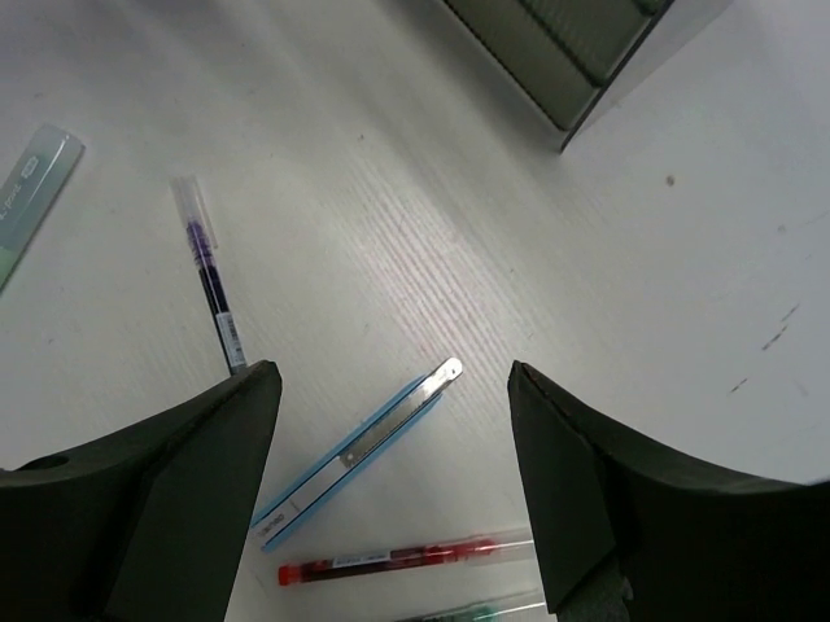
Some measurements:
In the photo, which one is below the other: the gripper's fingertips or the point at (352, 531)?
The point at (352, 531) appears below the gripper's fingertips in the photo.

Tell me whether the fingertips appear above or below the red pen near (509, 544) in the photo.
The fingertips appear above the red pen near (509, 544) in the photo.

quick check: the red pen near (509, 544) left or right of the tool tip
Hmm, right.

